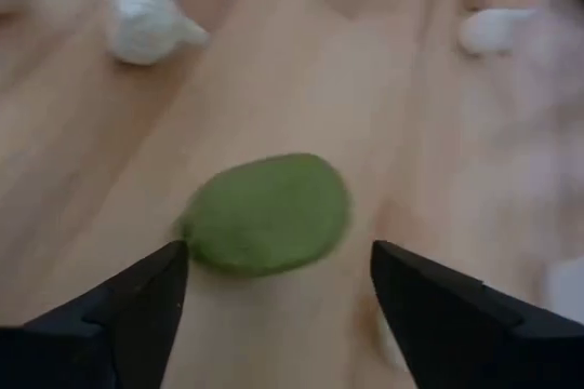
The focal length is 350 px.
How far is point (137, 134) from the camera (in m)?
0.139
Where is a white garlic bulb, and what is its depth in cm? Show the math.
Position in the image: (148, 27)
Endpoints: (108, 32), (207, 32)
Span in pixels = 207 - 108 = 99 px
Physical span ~ 4.0 cm
Distance from the camera = focal length * physical span / span in pixels = 350 * 4.0 / 99 = 14.1 cm
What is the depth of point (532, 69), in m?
0.283
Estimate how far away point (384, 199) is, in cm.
17.6
